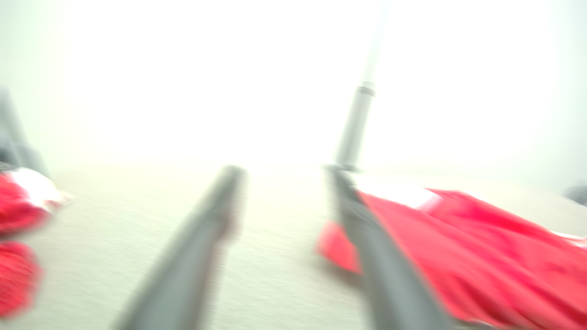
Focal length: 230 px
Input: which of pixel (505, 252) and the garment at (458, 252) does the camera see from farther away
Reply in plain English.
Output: Of the pair pixel (505, 252) and the garment at (458, 252), the one farther out is pixel (505, 252).
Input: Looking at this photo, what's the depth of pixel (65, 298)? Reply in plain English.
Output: In camera coordinates, pixel (65, 298) has a depth of 17.8 centimeters.
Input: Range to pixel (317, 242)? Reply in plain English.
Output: Relative to the camera, pixel (317, 242) sits at a depth of 26.1 centimeters.
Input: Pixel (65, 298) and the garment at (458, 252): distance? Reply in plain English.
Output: The estimated distance from the garment at (458, 252) to pixel (65, 298) is 34.9 centimeters.
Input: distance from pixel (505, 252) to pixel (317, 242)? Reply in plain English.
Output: Pixel (505, 252) and pixel (317, 242) sit about 21.8 centimeters from each other.
